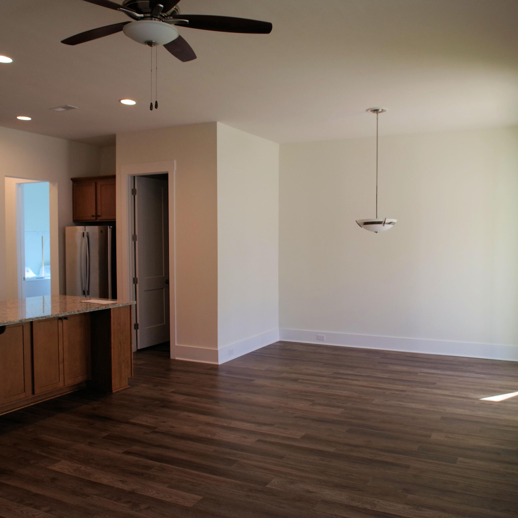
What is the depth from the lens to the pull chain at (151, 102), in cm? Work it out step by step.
Opposite edges: (151, 45), (151, 110)
Physical size across the line of sight ≈ 34.7 cm
Size in the image = 110 - 45 = 65 px
Focal length ≈ 520 px
Distance from the camera = focal length · physical size / size in the image = 520 · 34.7 / 65 = 277.6 cm
